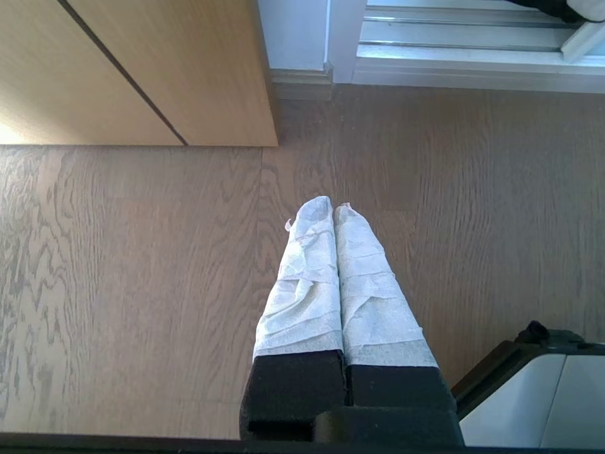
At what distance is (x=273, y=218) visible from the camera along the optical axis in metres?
0.706

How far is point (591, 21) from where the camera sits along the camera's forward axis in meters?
0.583

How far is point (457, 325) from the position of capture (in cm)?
68.4

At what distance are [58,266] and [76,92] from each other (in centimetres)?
33.0

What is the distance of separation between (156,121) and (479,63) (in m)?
0.521

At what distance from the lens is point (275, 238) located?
70.1 cm

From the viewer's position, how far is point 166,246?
0.697 m

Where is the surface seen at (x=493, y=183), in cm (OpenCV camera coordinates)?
(32.9, -7.4, 71.6)

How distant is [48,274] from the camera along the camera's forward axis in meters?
0.688

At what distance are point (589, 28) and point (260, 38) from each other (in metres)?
0.494

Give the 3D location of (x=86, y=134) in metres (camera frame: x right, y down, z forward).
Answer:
(-0.350, -0.150, 0.652)

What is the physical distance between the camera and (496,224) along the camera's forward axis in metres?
0.707

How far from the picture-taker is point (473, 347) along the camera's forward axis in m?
0.679

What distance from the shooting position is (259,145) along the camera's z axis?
706 millimetres

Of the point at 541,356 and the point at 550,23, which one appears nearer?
the point at 541,356

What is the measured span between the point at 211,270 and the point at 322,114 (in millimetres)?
336

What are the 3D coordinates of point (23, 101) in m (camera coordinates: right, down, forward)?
(-0.372, -0.167, 0.530)

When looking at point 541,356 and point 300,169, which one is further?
point 300,169

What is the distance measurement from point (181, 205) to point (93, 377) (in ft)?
1.058

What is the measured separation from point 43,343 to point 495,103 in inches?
34.90
